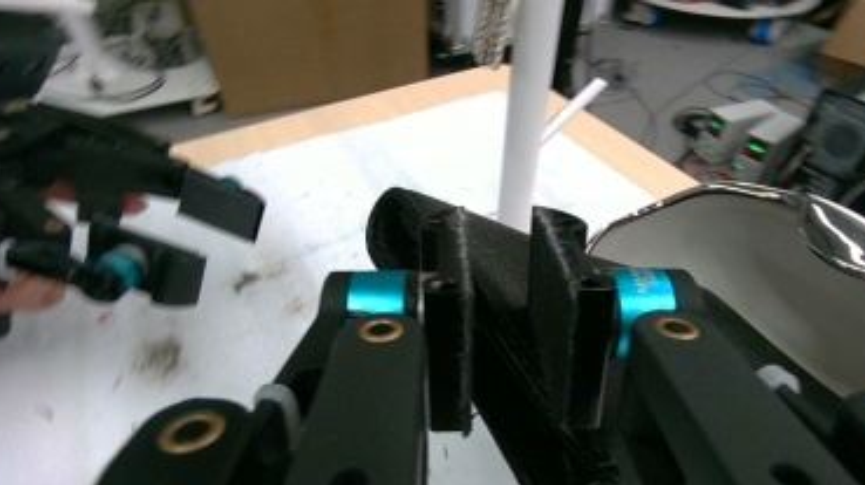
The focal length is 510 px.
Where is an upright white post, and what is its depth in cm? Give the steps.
Pixel: (530, 106)
Edge pixels: (506, 110), (543, 116)
Size in pixels = √((543 − 506)² + (116 − 110)²) = 37 px
True size ≈ 1.9 cm
Depth = focal length × true size ÷ size in pixels = 510 × 1.9 ÷ 37 = 26.2 cm
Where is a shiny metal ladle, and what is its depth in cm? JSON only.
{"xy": [835, 235], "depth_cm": 17.3}
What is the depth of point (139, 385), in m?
0.26
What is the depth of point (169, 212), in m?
0.36
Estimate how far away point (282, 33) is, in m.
1.65
